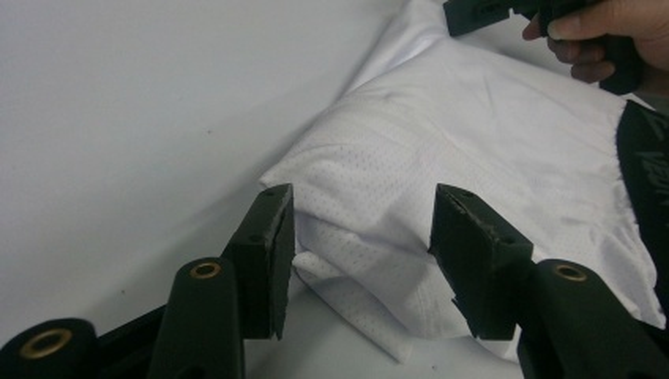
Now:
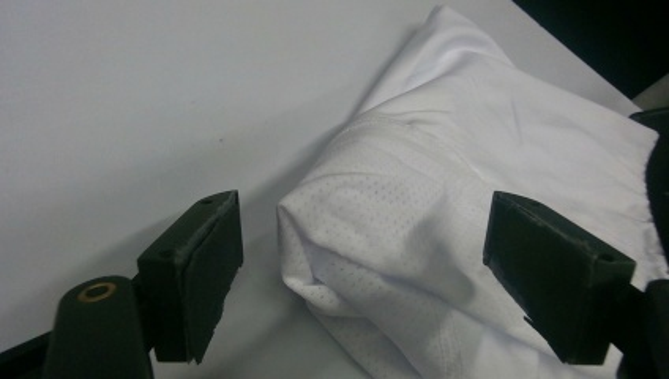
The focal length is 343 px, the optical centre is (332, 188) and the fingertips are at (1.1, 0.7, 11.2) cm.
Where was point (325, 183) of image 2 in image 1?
[302, 157]
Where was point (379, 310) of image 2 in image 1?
[361, 268]
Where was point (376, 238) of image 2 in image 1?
[349, 201]
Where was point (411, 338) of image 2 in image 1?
[393, 293]
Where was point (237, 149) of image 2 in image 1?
[225, 140]
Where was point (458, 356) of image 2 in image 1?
[435, 304]
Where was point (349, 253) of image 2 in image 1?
[325, 215]
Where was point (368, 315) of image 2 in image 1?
[352, 274]
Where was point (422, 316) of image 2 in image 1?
[399, 270]
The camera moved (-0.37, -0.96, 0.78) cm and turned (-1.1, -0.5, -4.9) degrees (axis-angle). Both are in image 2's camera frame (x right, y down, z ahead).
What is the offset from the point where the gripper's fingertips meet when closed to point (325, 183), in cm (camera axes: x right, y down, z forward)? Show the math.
In image 1: (302, 157)
Lens distortion: small
Without the rotation = (302, 157) rotated by (1.1, 0.5, 4.9) degrees = (308, 148)
Disparity in y = 148 − 183 = -35 px
Pixels from centre = 148 − 188 = -40 px
Depth = (focal length × move down − pixels from centre × move ahead) / disparity = (343 × (-0.96) − (-40) × 0.78) / (-35) = (-329.28 − (-31.2)) / (-35) = -298.08 / (-35) = 8.5 cm
Right of the camera = (x − centre x) × depth / focal length = (325 − 332) × 8.5 / 343 = -0.2 cm
Down from the camera = (y − centre y) × depth / focal length = (183 − 188) × 8.5 / 343 = -0.1 cm
From the fingertips = (right, down, depth) − fingertips = (-0.2, -0.1, 8.5) − (1.1, 0.7, 11.2) = (-1.3, -0.8, -2.7) cm
Between the fingers? maybe
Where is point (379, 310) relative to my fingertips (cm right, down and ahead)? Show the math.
In image 1: (361, 268)
Lens distortion: small
Without the rotation = (361, 268) rotated by (1.1, 0.5, 4.9) degrees = (357, 263)
Disparity in y = 263 − 310 = -47 px
Pixels from centre = 263 − 188 = 75 px
Depth = (focal length × move down − pixels from centre × move ahead) / disparity = (343 × (-0.96) − 75 × 0.78) / (-47) = (-329.28 − 58.5) / (-47) = -387.78 / (-47) = 8.3 cm
Right of the camera = (x − centre x) × depth / focal length = (379 − 332) × 8.3 / 343 = 1.1 cm
Down from the camera = (y − centre y) × depth / focal length = (310 − 188) × 8.3 / 343 = 3.0 cm
From the fingertips = (right, down, depth) − fingertips = (1.1, 3.0, 8.3) − (1.1, 0.7, 11.2) = (0.0, 2.3, -2.9) cm
Between the fingers? maybe
